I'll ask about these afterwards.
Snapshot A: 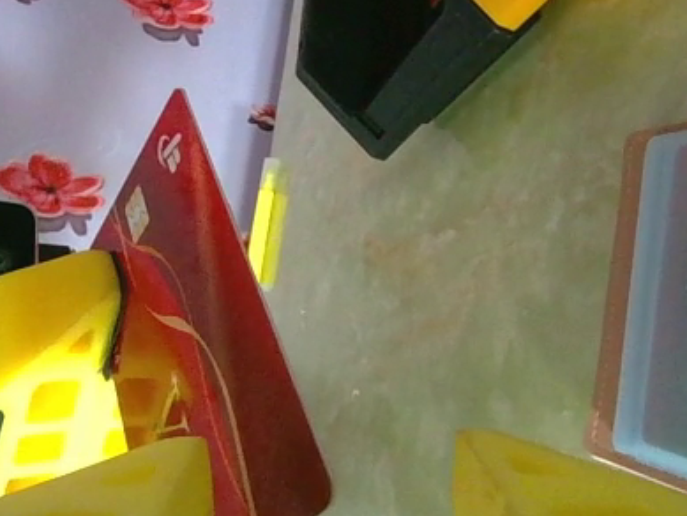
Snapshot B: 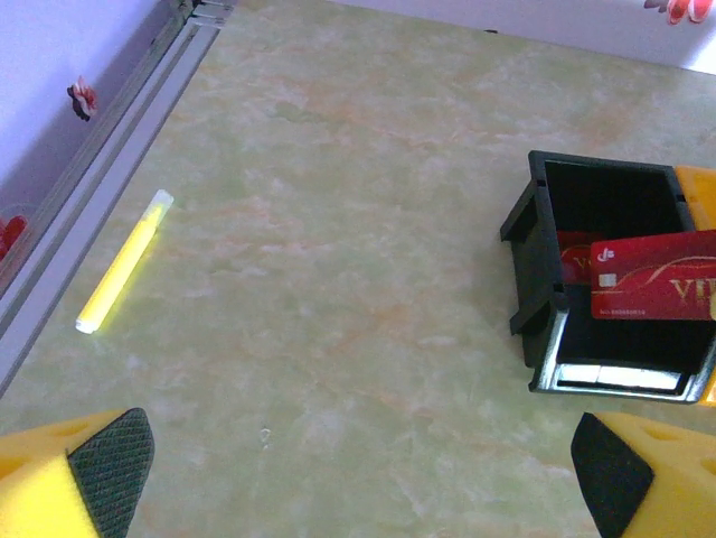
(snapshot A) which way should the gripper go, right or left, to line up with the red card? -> left
